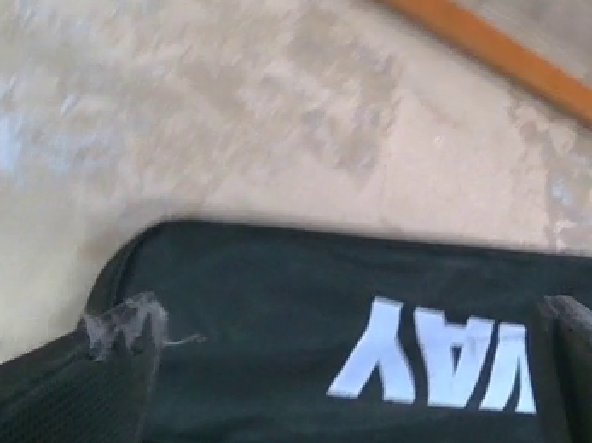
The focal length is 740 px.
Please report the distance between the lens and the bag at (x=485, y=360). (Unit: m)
roughly 0.359m

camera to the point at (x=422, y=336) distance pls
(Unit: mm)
roughly 350mm

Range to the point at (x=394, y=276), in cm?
roughly 35.5cm

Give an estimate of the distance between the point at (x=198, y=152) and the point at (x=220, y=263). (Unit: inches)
roughly 2.3in

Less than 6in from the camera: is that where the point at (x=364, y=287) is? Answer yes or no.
no

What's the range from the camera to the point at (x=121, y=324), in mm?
roughly 132mm

